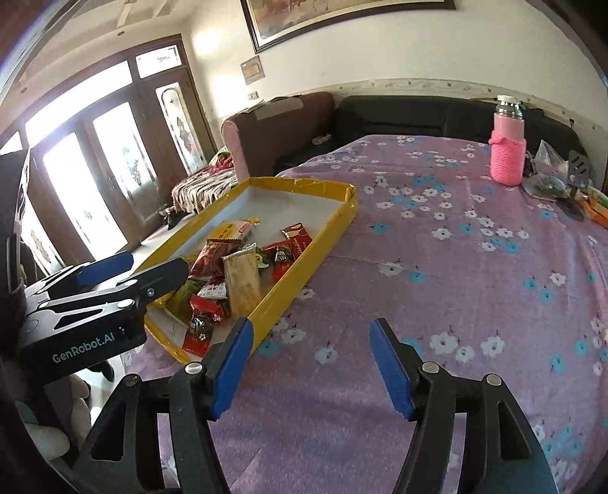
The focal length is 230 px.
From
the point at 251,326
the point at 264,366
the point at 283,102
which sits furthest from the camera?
the point at 283,102

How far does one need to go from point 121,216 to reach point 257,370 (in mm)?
3085

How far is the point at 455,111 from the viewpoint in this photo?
101.5 cm

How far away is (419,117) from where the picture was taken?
1.186m

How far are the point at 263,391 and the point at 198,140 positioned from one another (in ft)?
11.447

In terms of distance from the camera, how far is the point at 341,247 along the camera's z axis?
29.8 centimetres

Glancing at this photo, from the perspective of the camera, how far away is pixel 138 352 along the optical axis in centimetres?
21.5

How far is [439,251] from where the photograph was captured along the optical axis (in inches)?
9.93

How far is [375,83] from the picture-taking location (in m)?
1.353

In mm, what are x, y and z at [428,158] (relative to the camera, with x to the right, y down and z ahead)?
(288, -250, 479)

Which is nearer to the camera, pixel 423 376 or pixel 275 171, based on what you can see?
pixel 423 376

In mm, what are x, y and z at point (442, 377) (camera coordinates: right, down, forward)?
(47, 41, 66)

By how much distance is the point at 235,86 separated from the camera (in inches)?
83.33

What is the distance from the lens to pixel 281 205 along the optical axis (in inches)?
15.64

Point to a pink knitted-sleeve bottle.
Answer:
[507, 151]

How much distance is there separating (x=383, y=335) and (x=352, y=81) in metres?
2.027

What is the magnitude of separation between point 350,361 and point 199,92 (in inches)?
144.83

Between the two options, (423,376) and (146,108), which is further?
(146,108)
